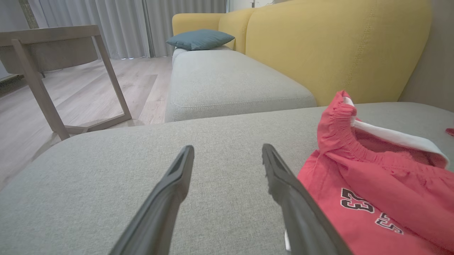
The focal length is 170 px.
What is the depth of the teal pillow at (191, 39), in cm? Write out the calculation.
Real size ≈ 64.6 cm
Opposite edges: (166, 41), (234, 38)
Size in pixels = √((234 - 166)² + (41 - 38)²) = 68 px
Depth = focal length · real size / size in pixels = 170 · 64.6 / 68 = 161.5 cm
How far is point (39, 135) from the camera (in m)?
1.00
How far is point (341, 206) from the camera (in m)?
0.18
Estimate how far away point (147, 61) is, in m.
2.92
